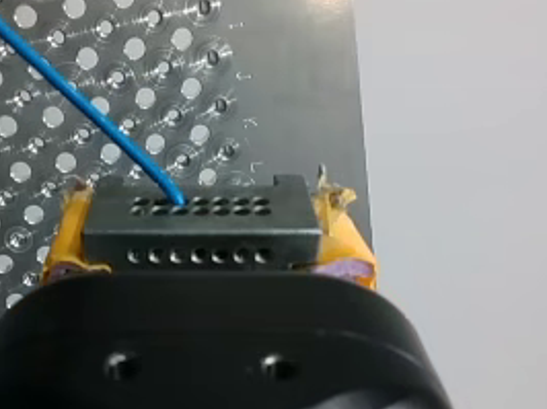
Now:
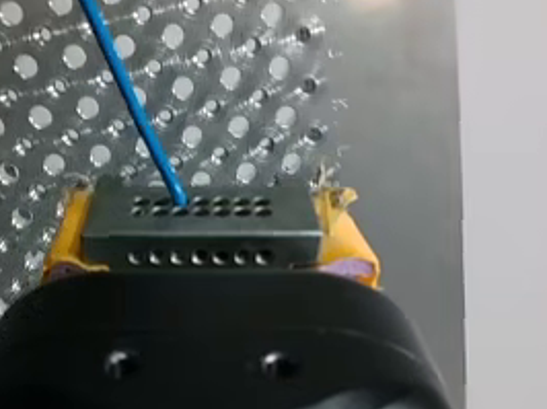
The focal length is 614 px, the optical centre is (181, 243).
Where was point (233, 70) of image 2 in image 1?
[147, 91]
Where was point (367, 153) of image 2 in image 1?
[278, 166]
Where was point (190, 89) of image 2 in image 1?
[106, 107]
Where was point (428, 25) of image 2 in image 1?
[330, 46]
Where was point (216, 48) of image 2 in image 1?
[130, 67]
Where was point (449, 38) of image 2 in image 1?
[350, 57]
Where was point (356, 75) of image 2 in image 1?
[265, 92]
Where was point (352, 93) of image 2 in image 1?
[262, 110]
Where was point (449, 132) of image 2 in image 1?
[354, 146]
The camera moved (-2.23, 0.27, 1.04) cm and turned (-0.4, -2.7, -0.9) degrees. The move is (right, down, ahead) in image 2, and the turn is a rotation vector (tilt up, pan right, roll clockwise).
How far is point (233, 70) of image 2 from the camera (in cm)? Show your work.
Same point in image 1: (147, 91)
Lens distortion: small
With the camera's turn undone = (147, 91) rotated by (0.4, 2.7, 0.9) degrees = (178, 86)
Parallax in x = 178 - 233 = -55 px
Pixels from centre = 178 - 181 = -3 px
Depth = (focal length * move right - pixels from centre * move ahead) / parallax = (614 * (-2.23) - (-3) * 1.04) / (-55) = (-1369.22 - (-3.12)) / (-55) = -1366.1 / (-55) = 24.8 cm
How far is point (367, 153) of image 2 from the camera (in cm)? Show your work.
Same point in image 1: (278, 166)
Lens distortion: small
With the camera's turn undone = (278, 166) rotated by (0.4, 2.7, 0.9) degrees = (309, 163)
Parallax in x = 309 - 367 = -58 px
Pixels from centre = 309 - 181 = 128 px
Depth = (focal length * move right - pixels from centre * move ahead) / parallax = (614 * (-2.23) - 128 * 1.04) / (-58) = (-1369.22 - 133.12) / (-58) = -1502.34 / (-58) = 25.9 cm
